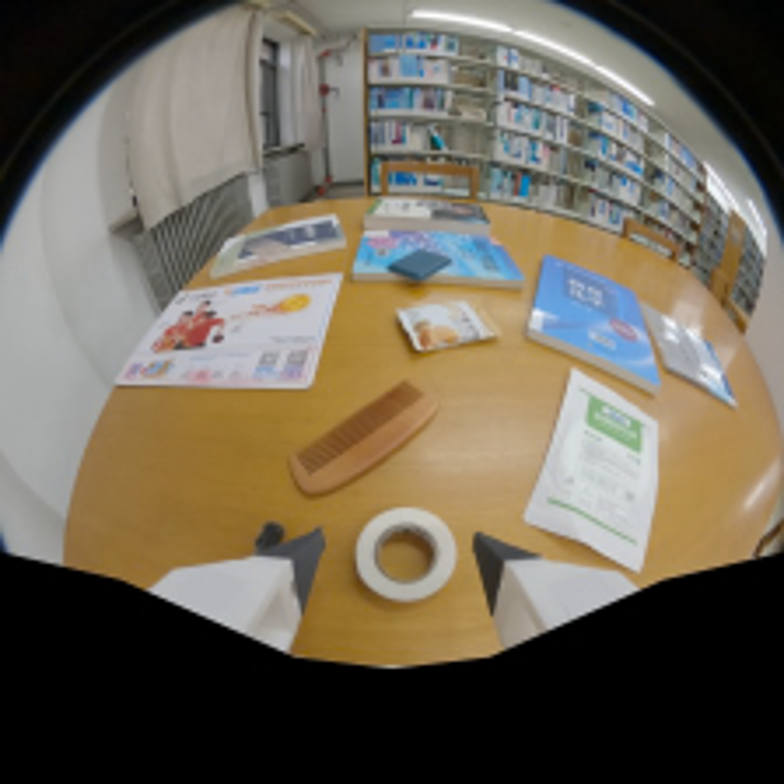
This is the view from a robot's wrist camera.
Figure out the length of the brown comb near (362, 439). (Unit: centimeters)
13.2 centimeters

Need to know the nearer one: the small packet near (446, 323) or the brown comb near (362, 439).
The brown comb

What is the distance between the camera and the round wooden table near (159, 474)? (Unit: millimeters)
221 millimeters

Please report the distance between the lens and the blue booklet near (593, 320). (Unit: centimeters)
35.3 centimeters

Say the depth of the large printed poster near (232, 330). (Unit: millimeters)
352 millimeters

